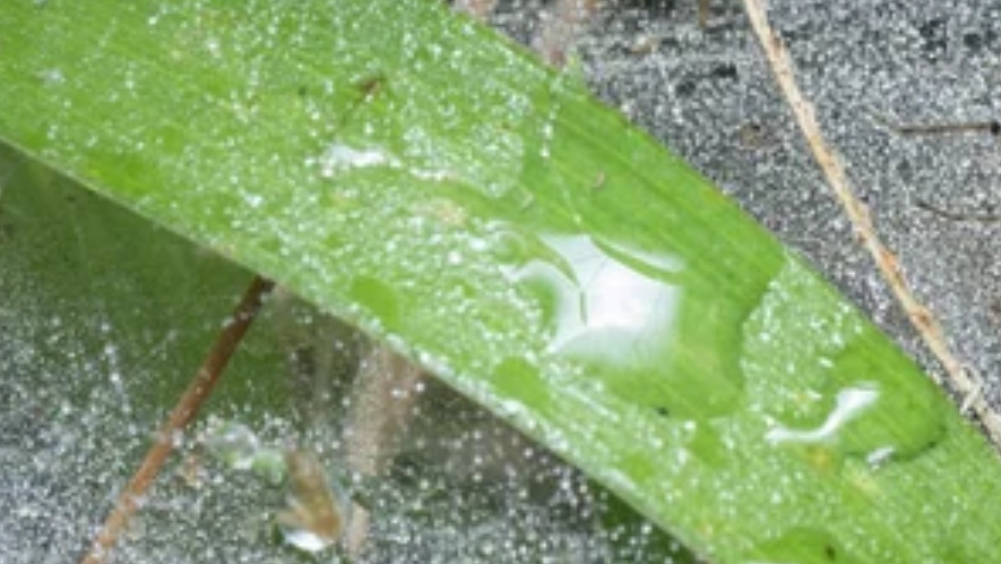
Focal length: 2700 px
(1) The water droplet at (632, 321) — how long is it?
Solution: 1.2 cm.
